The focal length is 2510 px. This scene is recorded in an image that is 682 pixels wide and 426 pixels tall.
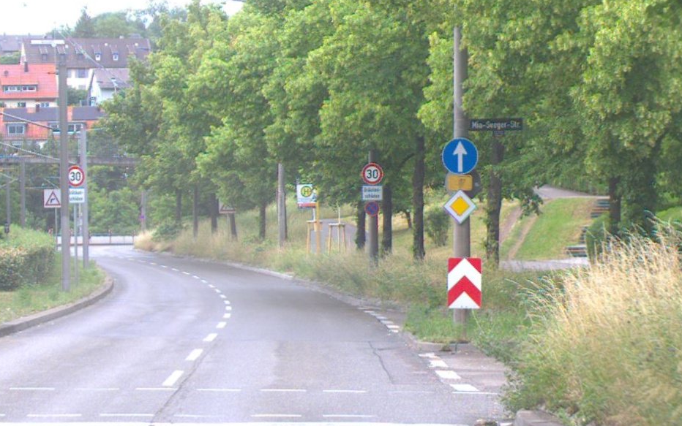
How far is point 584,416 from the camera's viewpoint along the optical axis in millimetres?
20336

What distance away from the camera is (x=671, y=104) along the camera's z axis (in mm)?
36382

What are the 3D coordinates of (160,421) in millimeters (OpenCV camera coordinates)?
(-1672, 1925, 23227)

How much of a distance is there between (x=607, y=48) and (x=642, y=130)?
58.9 inches

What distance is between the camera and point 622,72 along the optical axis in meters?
35.8

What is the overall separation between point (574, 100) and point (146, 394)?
1589cm

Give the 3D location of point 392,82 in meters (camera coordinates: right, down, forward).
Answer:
(1.23, -3.07, 59.31)

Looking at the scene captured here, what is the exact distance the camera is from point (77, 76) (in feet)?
204

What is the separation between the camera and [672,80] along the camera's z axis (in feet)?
119

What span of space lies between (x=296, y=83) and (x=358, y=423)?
45856 millimetres

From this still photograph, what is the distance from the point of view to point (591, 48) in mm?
37140

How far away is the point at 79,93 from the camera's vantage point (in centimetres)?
6247

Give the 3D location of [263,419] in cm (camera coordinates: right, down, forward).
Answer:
(-73, 193, 2358)

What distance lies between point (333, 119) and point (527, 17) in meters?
28.9

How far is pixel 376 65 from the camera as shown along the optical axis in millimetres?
58940

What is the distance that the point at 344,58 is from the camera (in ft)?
195
